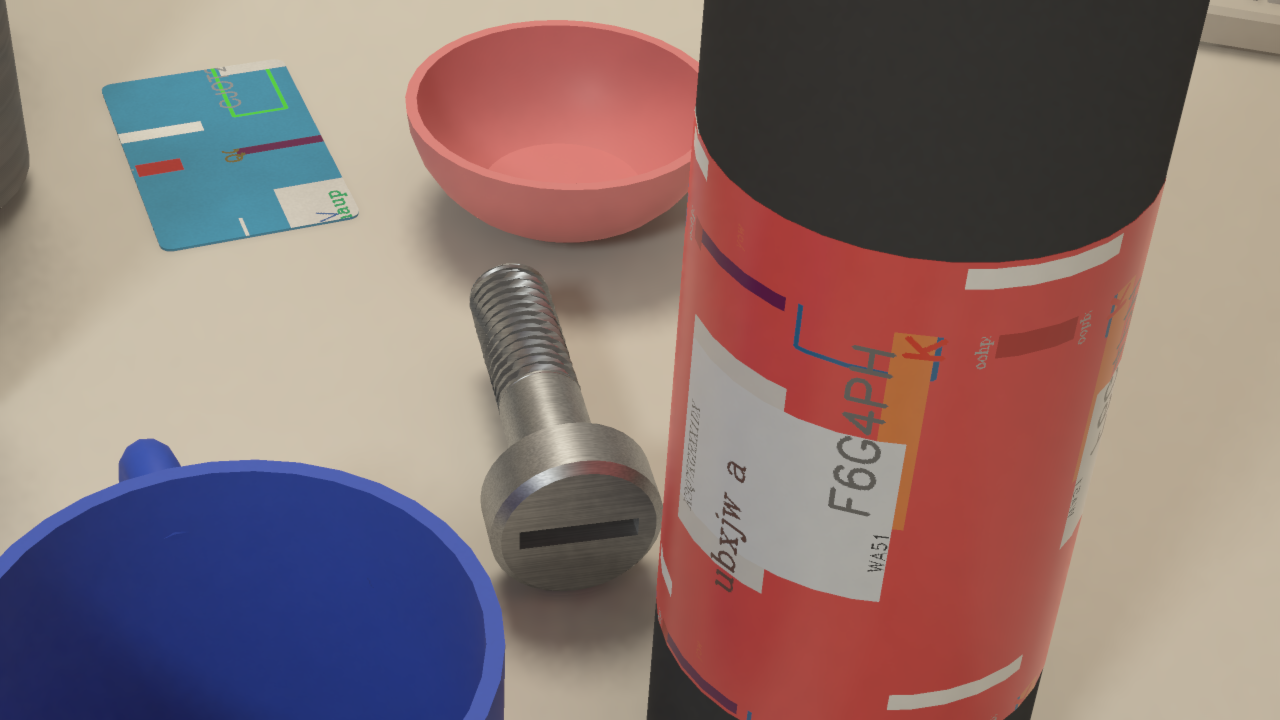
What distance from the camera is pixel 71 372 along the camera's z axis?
51.2 centimetres

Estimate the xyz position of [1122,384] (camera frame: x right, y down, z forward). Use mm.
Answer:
(121, 6, 530)

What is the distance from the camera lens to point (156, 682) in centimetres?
38.6

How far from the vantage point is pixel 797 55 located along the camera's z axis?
299mm

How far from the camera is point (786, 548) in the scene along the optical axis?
0.353 m

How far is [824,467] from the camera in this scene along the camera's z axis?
33.9 cm

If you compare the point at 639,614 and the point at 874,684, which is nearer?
the point at 874,684

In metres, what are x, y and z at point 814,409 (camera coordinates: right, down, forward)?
(0.028, 0.008, 0.333)

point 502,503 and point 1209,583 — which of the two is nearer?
point 502,503

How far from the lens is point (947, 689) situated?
37.0 centimetres

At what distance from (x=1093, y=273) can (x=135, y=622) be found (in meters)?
0.178

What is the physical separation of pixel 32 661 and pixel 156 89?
29.0 centimetres

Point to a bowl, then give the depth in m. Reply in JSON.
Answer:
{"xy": [557, 127], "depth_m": 0.597}

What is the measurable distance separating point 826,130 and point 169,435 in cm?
24.3

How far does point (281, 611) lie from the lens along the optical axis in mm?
384

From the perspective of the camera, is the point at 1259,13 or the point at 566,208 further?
the point at 1259,13

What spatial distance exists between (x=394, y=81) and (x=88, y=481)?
18.8 centimetres

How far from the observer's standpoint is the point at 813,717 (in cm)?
37.4

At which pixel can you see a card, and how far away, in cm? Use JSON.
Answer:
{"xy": [226, 155], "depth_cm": 58.8}
